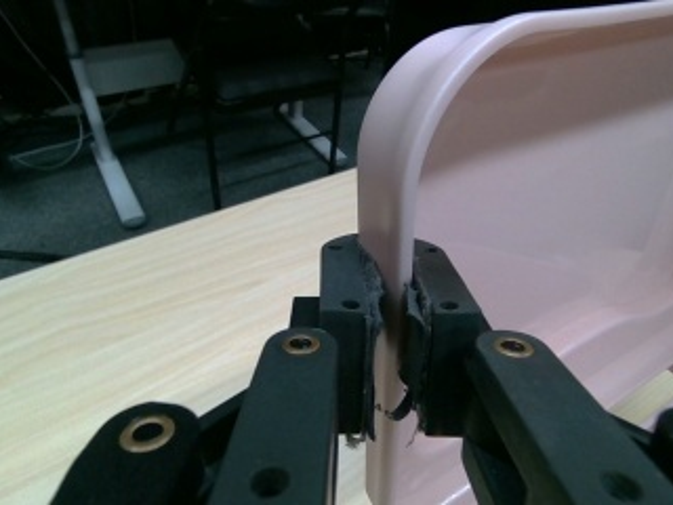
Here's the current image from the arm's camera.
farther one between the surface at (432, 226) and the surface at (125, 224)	surface at (125, 224)
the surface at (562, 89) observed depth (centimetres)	14
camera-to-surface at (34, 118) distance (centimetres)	179
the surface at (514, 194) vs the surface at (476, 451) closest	surface at (476, 451)
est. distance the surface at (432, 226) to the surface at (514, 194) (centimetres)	4
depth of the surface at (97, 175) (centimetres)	159
